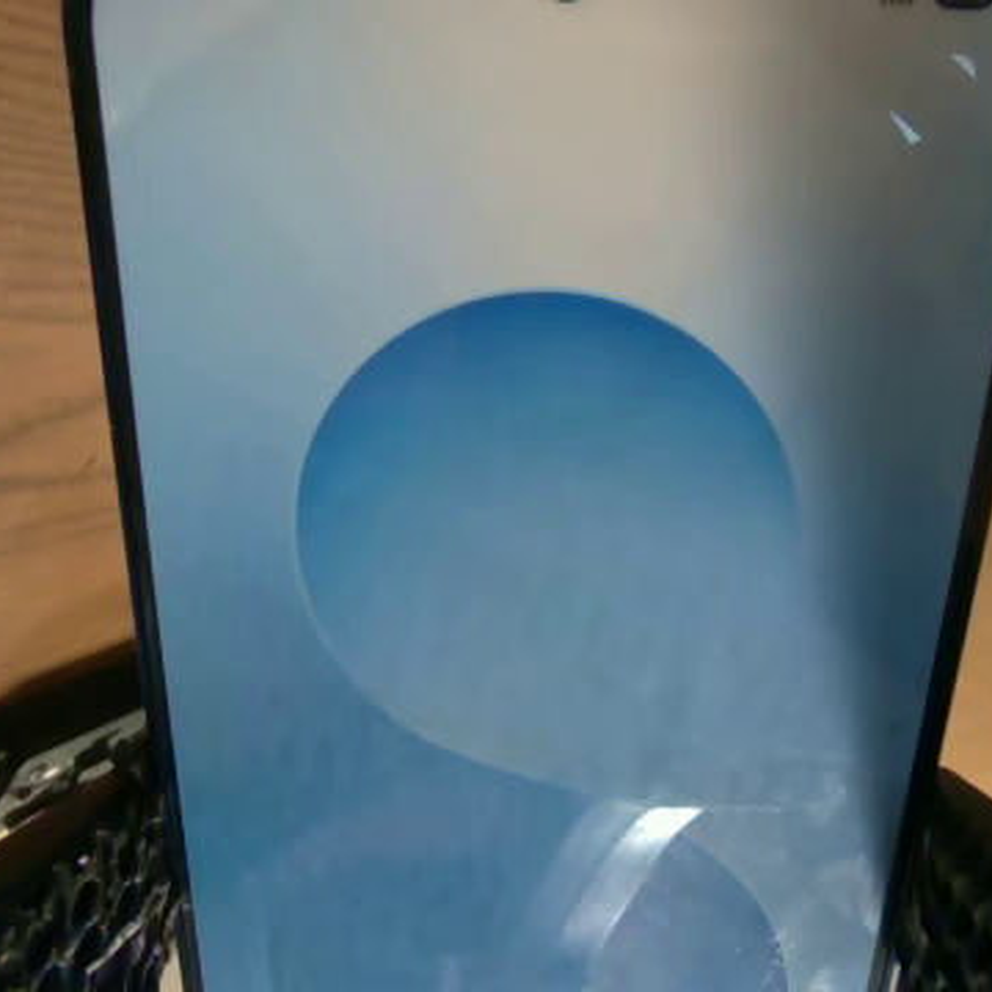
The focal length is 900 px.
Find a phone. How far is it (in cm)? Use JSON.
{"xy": [566, 263], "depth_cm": 6.9}
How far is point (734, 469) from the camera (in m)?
0.074
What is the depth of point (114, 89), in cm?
6.5
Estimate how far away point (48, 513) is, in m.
0.296
